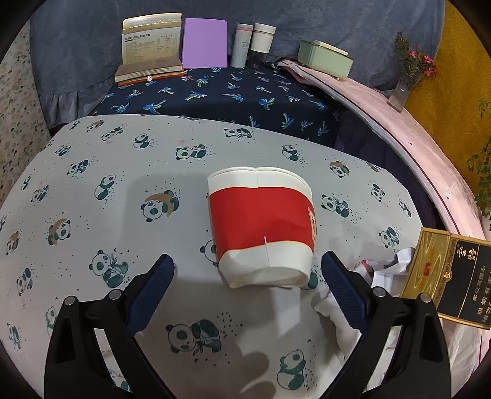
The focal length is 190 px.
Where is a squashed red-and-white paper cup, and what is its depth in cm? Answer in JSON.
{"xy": [261, 233], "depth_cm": 10.5}
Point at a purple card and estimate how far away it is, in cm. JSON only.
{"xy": [205, 43], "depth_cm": 48.4}
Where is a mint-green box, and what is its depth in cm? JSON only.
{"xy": [324, 58], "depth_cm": 49.1}
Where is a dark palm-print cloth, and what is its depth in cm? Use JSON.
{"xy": [230, 92], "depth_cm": 40.8}
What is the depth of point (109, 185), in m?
0.155
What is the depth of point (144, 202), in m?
0.151
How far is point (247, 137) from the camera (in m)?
0.233
